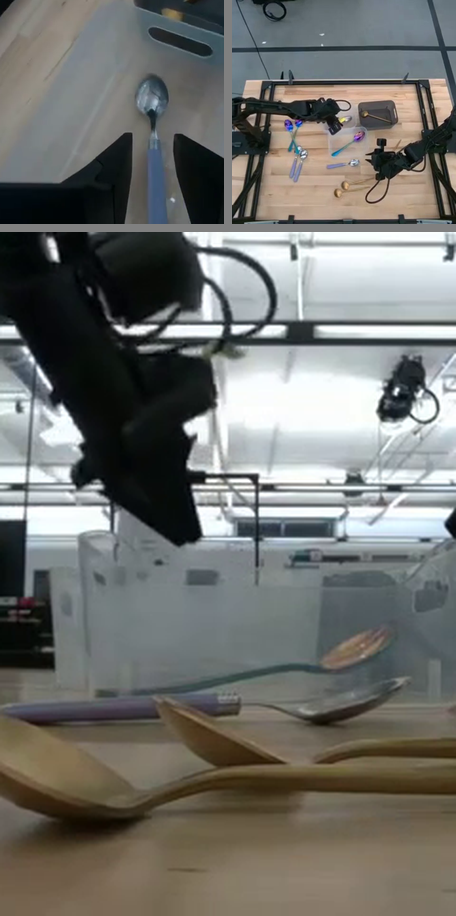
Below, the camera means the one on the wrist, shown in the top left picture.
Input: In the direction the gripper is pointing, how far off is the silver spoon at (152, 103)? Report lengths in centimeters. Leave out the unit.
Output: 11.2
